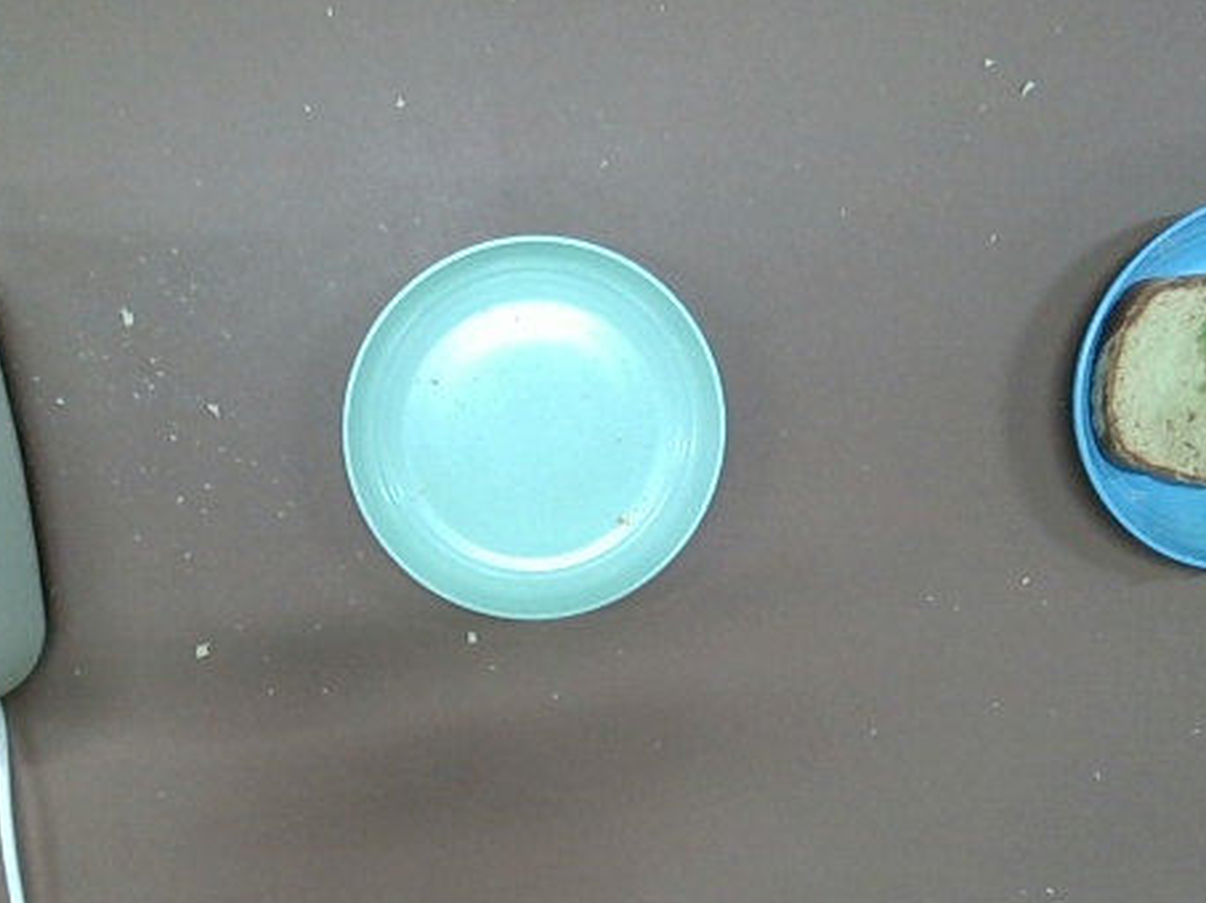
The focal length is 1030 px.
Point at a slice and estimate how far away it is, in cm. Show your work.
Location: (1167, 420)
Edge pixels: (1155, 281), (1195, 482)
Size in pixels = sqrt((1195 - 1155)^2 + (482 - 281)^2) = 205 px
Physical size ≈ 10.8 cm
Distance from the camera = focal length * physical size / size in pixels = 1030 * 10.8 / 205 = 54.3 cm
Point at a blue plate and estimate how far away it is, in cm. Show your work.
Location: (535, 412)
Edge pixels: (533, 237), (533, 617)
Size in pixels = 617 - 237 = 380 px
Physical size ≈ 19.8 cm
Distance from the camera = focal length * physical size / size in pixels = 1030 * 19.8 / 380 = 53.7 cm
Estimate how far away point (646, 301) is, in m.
0.526
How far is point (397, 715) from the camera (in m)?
0.584
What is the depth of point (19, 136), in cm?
52.7
